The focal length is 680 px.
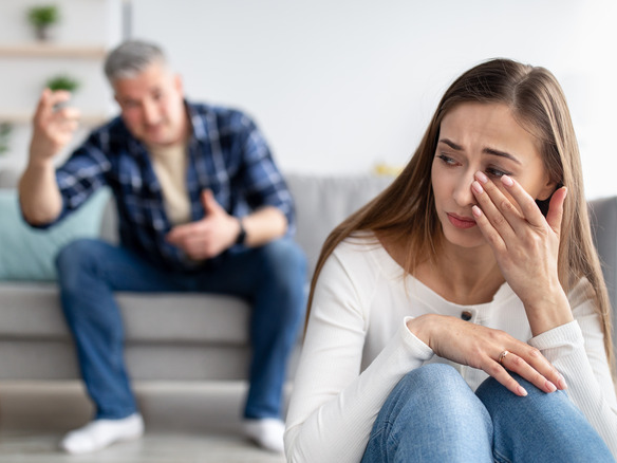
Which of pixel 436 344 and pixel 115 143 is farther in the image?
pixel 115 143

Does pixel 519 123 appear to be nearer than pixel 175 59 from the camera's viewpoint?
Yes

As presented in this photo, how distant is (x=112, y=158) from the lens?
2084mm

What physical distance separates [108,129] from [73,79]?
111 inches

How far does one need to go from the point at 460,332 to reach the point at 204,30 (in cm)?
418

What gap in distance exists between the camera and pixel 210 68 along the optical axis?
4.70 metres

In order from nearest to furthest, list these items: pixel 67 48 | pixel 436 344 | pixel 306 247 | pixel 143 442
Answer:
pixel 436 344, pixel 143 442, pixel 306 247, pixel 67 48

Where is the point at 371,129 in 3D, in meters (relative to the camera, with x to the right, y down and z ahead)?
(0.44, -0.71, 4.70)

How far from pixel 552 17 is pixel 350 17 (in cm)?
139

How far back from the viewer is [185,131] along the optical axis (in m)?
2.11

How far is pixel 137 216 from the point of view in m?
2.05

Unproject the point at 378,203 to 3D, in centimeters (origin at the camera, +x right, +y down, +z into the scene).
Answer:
(12, -5, 115)

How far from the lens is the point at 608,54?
4.37m

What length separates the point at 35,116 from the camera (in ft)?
5.63

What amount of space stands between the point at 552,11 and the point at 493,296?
161 inches

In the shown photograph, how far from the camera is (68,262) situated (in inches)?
76.1

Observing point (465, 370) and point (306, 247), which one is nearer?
point (465, 370)

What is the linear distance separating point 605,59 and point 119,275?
12.1 ft

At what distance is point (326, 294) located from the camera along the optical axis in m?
1.05

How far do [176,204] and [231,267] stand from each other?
0.89 ft

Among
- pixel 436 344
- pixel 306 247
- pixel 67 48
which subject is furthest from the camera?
pixel 67 48

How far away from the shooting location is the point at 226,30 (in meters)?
4.70

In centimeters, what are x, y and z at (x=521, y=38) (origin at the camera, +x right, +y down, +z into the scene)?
(148, -134, 464)
